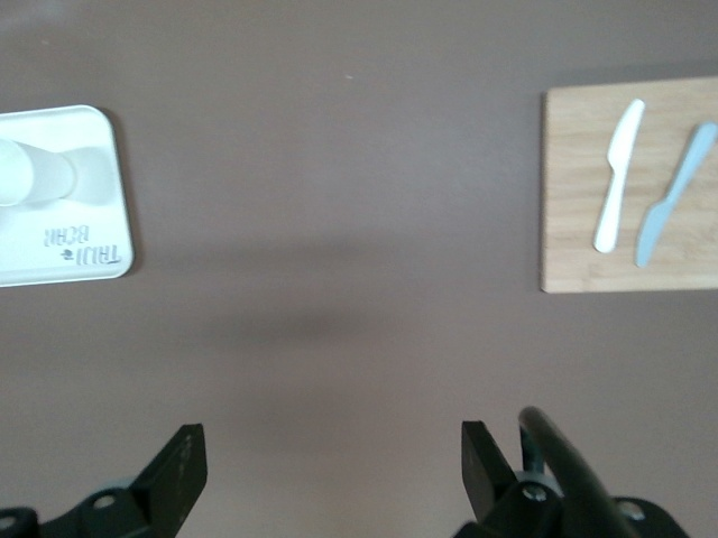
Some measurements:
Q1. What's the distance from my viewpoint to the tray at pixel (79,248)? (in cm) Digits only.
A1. 57.4

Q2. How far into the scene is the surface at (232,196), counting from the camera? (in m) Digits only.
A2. 0.550

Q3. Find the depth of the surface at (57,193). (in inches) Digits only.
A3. 21.2

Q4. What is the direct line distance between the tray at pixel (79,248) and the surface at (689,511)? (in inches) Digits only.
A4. 34.8

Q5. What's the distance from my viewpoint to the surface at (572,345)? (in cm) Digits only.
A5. 54.8

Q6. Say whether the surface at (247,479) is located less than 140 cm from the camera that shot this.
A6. yes

